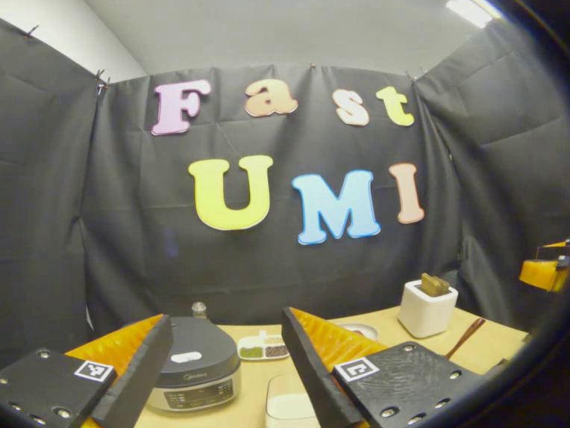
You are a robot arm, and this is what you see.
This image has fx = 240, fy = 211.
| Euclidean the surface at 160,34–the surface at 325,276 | 122 inches |
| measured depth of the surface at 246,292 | 37 inches |
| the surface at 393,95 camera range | 46 inches |
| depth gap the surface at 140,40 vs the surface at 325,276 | 28 inches |
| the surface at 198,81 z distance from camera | 40 inches |
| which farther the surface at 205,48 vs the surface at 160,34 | the surface at 205,48 |
